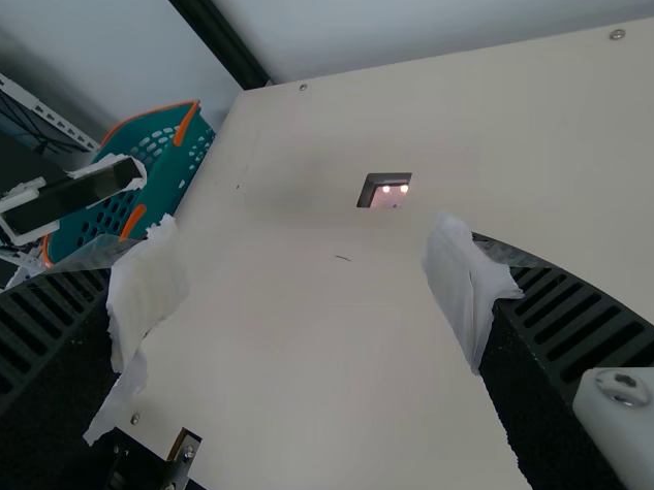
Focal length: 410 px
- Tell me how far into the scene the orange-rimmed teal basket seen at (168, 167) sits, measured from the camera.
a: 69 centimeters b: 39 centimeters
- a
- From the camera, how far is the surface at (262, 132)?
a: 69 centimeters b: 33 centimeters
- a
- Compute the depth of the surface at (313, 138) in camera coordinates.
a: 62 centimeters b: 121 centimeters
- a
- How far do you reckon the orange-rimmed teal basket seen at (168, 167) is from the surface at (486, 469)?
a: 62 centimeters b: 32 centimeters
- a
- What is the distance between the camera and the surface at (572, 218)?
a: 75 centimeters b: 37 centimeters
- b
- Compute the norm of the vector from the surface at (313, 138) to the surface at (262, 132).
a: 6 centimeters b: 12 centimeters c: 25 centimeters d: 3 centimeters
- b
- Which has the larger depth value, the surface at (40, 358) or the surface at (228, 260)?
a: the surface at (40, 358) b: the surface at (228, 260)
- b
